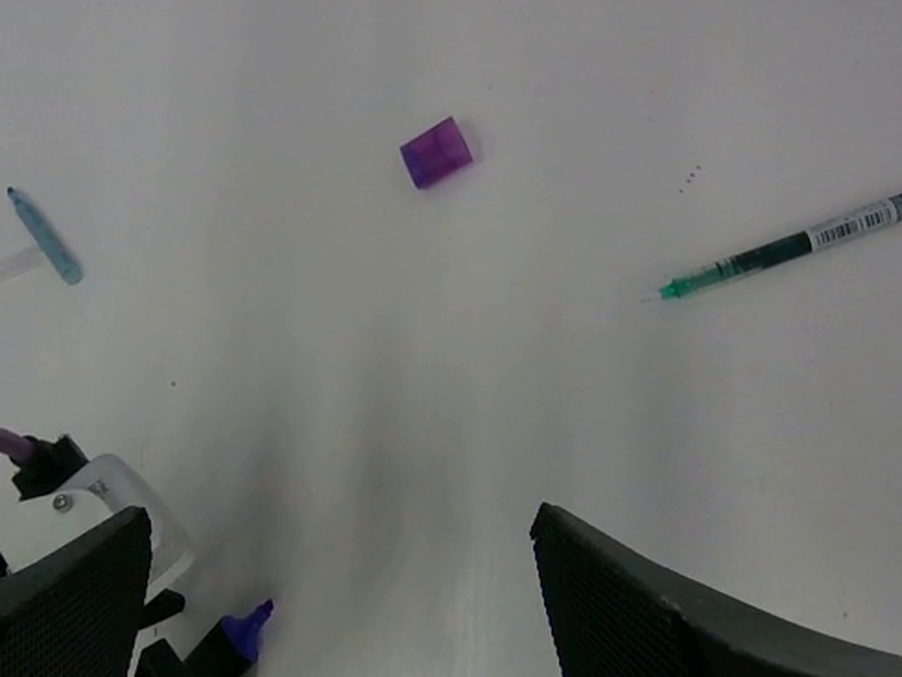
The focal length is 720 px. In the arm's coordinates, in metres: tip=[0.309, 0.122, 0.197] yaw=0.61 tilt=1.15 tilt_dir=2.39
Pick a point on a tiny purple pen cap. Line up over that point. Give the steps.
Tiny purple pen cap: pixel (436, 154)
Spot straight below the gripper: (525, 563)
Gap right in the image ≈ -0.027 m
Gap up in the image ≈ 0.198 m
Image right, in the arm's axes = (cos(yaw), sin(yaw)) = (cos(0.61), sin(0.61)) = (0.820, 0.573)
Image up, in the arm's axes = (-sin(yaw), cos(yaw)) = (-0.573, 0.820)
Move = gap right × image right + gap up × image up = -0.027 × (0.820, 0.573) + 0.198 × (-0.573, 0.820) = (-0.136, 0.147) m
Goal = tip + move = (0.309, 0.122) + (-0.136, 0.147) = (0.173, 0.269) m
Distance to move = √((-0.136)² + 0.147²) = 0.200 m
Already lined up (within 0.02 m)? 0.200 ≥ 0.02, so no
